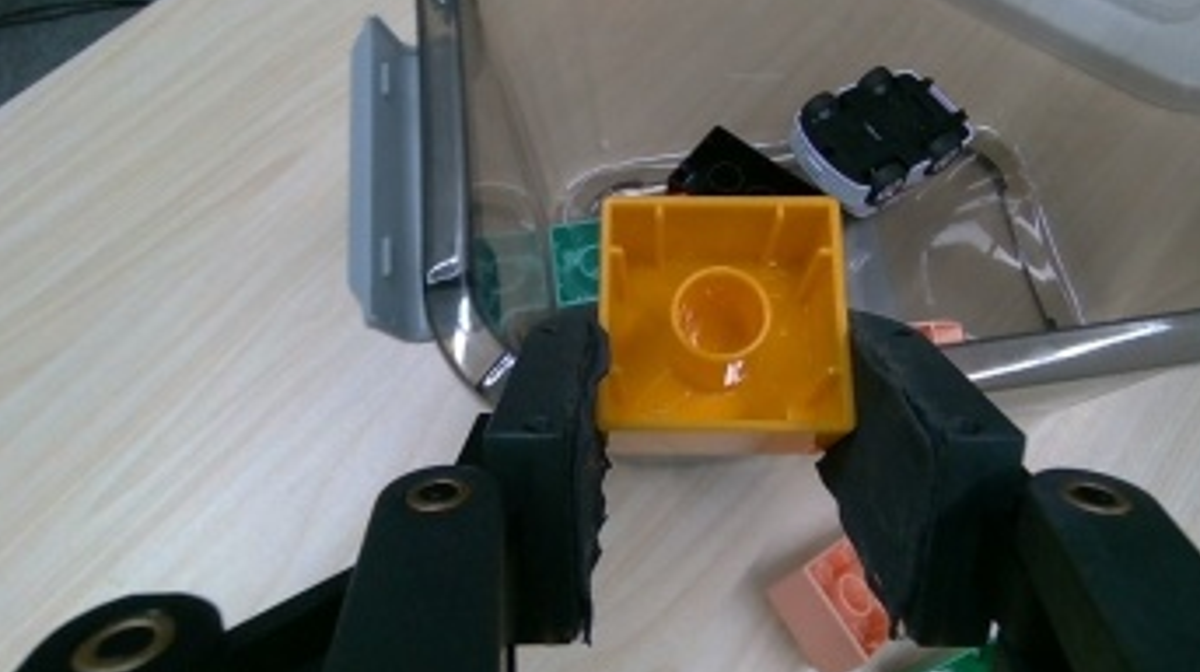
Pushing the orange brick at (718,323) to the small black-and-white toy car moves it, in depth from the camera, farther
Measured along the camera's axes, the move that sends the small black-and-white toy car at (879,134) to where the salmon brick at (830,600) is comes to 26 mm left, 150 mm down and 39 mm back.
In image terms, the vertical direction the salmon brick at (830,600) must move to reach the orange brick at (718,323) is up.
